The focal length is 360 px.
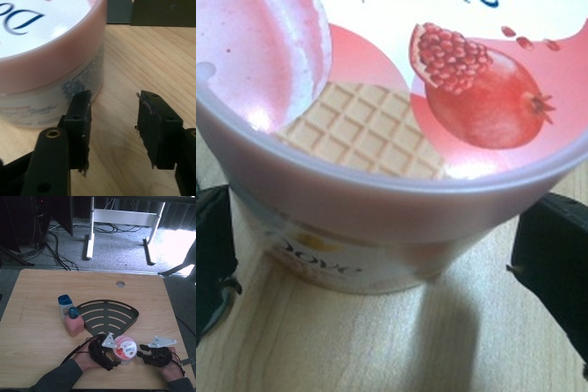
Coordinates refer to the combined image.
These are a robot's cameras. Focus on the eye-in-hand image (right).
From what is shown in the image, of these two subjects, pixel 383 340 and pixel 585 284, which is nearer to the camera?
pixel 585 284

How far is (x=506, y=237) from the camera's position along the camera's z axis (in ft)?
0.439

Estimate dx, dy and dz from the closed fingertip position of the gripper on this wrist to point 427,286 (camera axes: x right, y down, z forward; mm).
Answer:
(18, 22, 6)

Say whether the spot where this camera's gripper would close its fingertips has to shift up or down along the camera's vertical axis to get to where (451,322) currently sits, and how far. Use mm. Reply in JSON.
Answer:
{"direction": "down", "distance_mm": 32}

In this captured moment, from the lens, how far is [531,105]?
7.5cm

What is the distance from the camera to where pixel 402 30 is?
77 millimetres

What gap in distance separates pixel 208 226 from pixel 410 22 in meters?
0.064

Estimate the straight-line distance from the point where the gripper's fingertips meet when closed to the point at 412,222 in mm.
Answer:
54

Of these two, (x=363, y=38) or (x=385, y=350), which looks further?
(x=385, y=350)

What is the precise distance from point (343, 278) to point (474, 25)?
0.213 ft

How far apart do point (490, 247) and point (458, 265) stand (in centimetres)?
1.4

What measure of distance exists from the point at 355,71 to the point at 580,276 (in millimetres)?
62

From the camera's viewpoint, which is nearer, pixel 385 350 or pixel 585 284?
pixel 585 284

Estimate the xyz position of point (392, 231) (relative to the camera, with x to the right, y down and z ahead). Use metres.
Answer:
(0.000, 0.006, 0.064)

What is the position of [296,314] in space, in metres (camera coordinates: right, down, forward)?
(-0.029, 0.036, 0.106)

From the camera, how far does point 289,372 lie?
0.099m

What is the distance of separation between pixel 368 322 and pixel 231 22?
89 mm

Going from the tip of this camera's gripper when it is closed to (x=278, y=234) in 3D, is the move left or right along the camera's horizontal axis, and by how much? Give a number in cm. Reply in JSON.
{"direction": "left", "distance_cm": 1.9}

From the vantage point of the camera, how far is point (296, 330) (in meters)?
0.104

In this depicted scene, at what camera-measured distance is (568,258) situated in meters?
0.080

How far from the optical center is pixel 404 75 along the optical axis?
0.243ft

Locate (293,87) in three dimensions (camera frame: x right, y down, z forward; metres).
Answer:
(-0.017, -0.019, 0.061)

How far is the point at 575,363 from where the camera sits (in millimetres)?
118

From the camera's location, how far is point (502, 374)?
112 mm

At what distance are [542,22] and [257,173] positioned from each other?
7.0 cm
